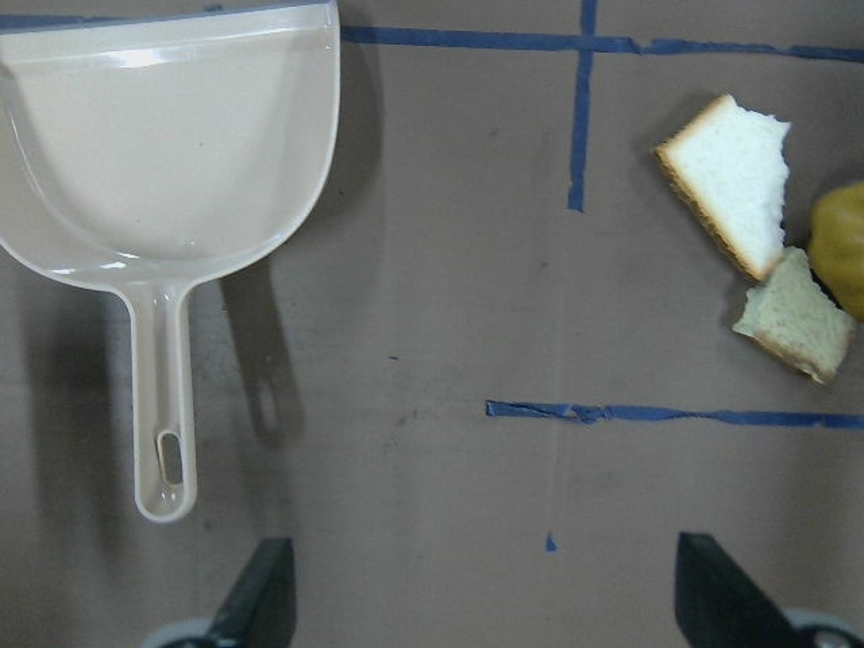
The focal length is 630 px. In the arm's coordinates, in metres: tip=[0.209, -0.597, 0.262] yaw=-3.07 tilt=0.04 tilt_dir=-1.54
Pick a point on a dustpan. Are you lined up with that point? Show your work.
Dustpan: at (166, 145)
Going straight down, the gripper lands at: (453, 382)
Gap right in the picture ≈ -0.181 m
Gap up in the picture ≈ 0.161 m
Picture right, in the arm's axes = (cos(yaw), sin(yaw)) = (cos(-3.07), sin(-3.07)) = (-0.997, -0.072)
Picture up, in the arm's axes = (-sin(yaw), cos(yaw)) = (0.072, -0.997)
Move = gap right * picture right + gap up * picture up = -0.181 * (-0.997, -0.072) + 0.161 * (0.072, -0.997) = (0.192, -0.147) m
Goal = tip + move = (0.209, -0.597) + (0.192, -0.147) = (0.401, -0.744) m
Length of the move = sqrt(0.192^2 + (-0.147)^2) = 0.242 m
Lined up (within 0.02 m)? 0.242 >= 0.02, so no
